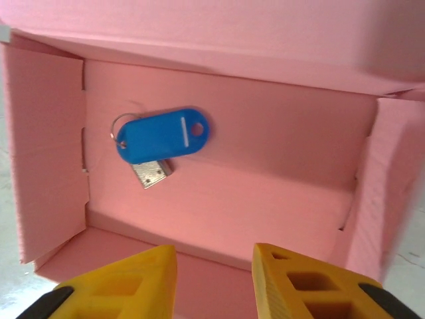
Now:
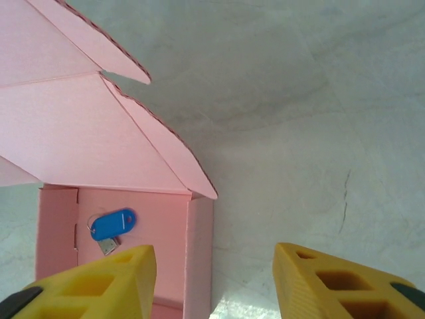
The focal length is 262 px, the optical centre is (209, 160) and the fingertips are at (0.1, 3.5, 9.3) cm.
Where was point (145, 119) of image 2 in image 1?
out of view
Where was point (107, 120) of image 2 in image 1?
out of view
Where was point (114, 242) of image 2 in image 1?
[164, 169]
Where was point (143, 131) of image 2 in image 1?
out of view
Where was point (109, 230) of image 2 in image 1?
[156, 146]
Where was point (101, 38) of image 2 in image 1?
out of view
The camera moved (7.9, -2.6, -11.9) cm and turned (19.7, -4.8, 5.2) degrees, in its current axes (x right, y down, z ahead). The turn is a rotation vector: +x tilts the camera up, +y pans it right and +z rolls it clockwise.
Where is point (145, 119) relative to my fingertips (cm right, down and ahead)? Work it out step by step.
Match in image 1: out of view, so can't triangulate
Depth by eye: about 11.6 cm
Right of the camera = (x - centre x) * depth / focal length = (145 - 209) * 11.6 / 262 = -2.8 cm
Down from the camera = (y - centre y) * depth / focal length = (119 - 160) * 11.6 / 262 = -1.8 cm
Offset = (right, down, depth) - fingertips = (-2.8, -1.8, 11.6) - (0.1, 3.5, 9.3) = (-2.9, -5.3, 2.3) cm
Between the fingers? no
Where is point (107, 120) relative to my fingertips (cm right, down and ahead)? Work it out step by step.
Match in image 1: out of view, so can't triangulate
Depth by eye: about 12.8 cm
Right of the camera = (x - centre x) * depth / focal length = (107 - 209) * 12.8 / 262 = -5.0 cm
Down from the camera = (y - centre y) * depth / focal length = (120 - 160) * 12.8 / 262 = -2.0 cm
Offset = (right, down, depth) - fingertips = (-5.0, -2.0, 12.8) - (0.1, 3.5, 9.3) = (-5.1, -5.5, 3.5) cm
Between the fingers? no
